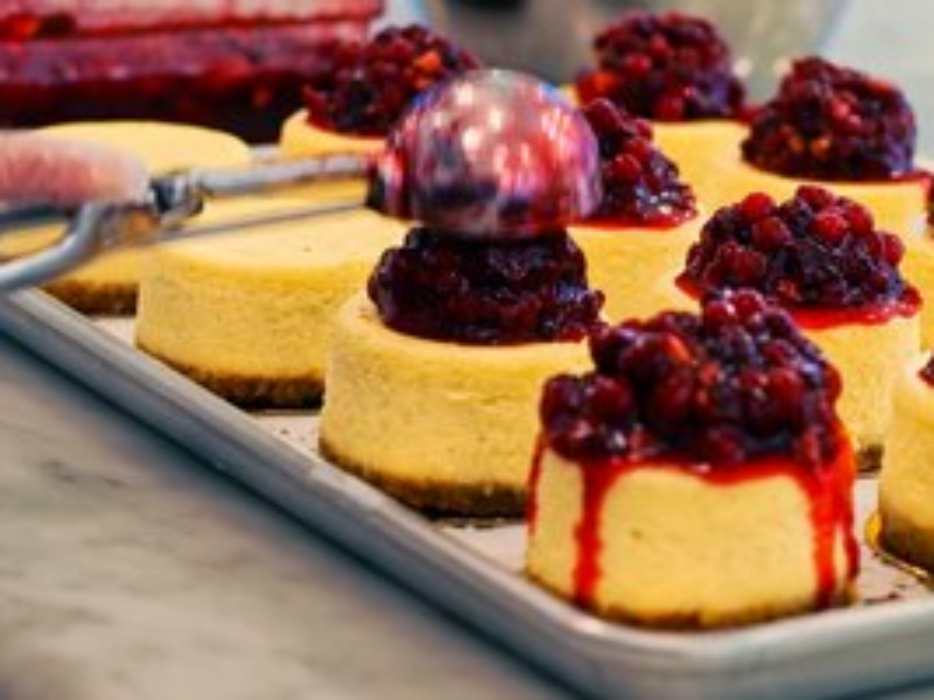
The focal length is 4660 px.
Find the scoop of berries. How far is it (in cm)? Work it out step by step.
Position in the image: (701, 390)
Opposite edges: (543, 400), (837, 383)
Span in pixels = √((837 − 543)² + (400 − 383)²) = 294 px
Real span ≈ 7.2 cm
Distance from the camera = focal length × real span ÷ span in pixels = 4660 × 7.2 ÷ 294 = 114.1 cm
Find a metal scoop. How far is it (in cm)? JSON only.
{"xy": [411, 176], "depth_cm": 121.8}
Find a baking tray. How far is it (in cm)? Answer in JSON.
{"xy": [893, 596], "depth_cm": 116.8}
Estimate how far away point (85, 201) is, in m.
1.13
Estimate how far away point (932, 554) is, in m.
1.18
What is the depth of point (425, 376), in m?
1.20
